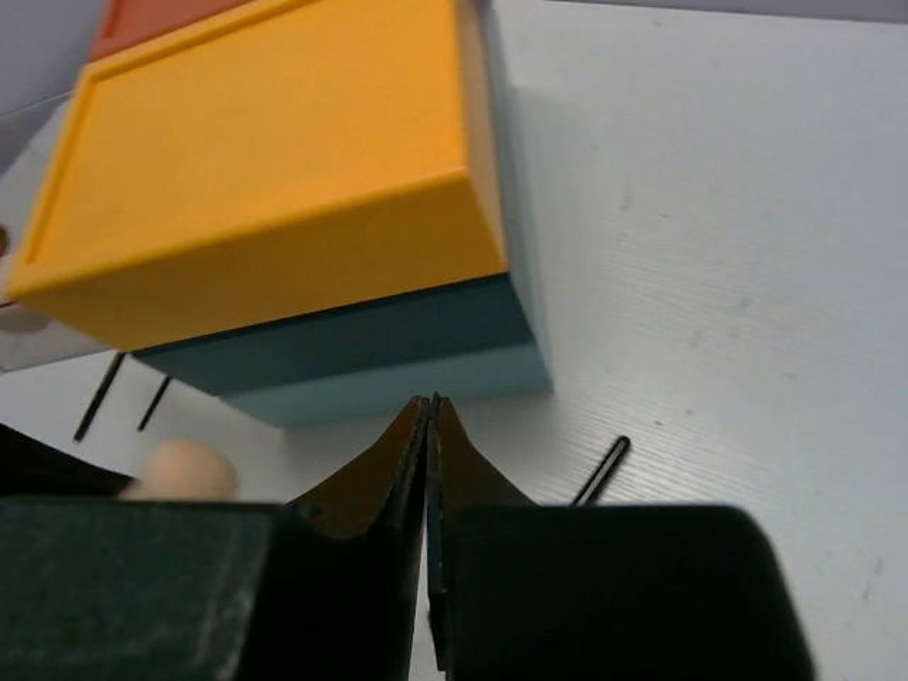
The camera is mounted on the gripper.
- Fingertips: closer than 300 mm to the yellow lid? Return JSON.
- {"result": true}
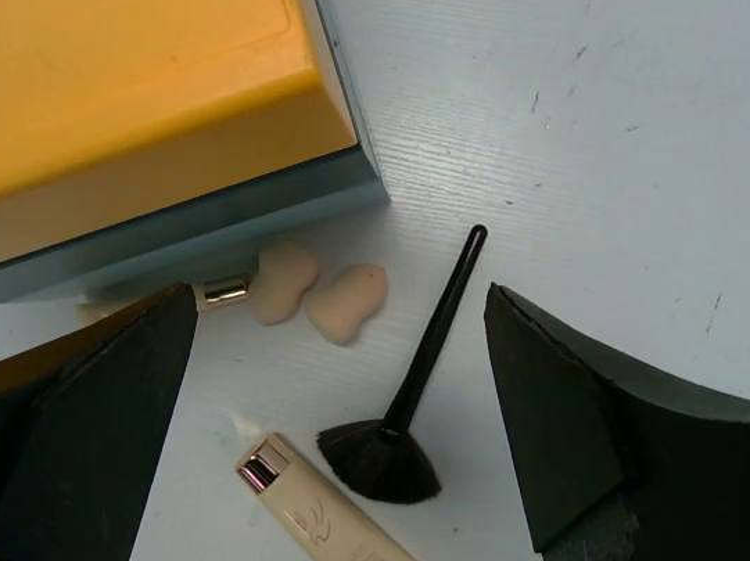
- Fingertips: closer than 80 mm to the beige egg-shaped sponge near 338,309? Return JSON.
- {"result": false}
